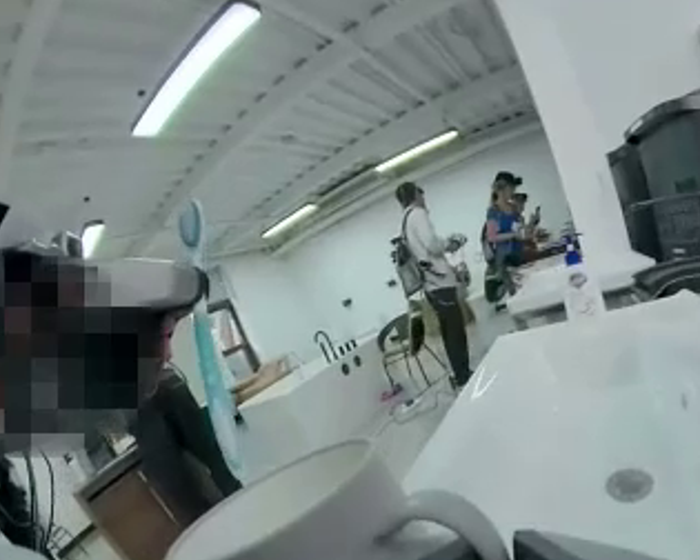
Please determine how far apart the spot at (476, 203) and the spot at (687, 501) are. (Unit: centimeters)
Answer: They're about 502 cm apart.
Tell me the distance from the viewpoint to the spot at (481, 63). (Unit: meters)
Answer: I'd say 3.62 m.
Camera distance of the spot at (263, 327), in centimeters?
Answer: Approximately 606 cm.
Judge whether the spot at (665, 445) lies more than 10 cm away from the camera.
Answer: Yes.
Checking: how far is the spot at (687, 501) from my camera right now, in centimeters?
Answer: Depth: 11 cm.
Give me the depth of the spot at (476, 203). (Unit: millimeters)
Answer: I'd estimate 4705 mm.
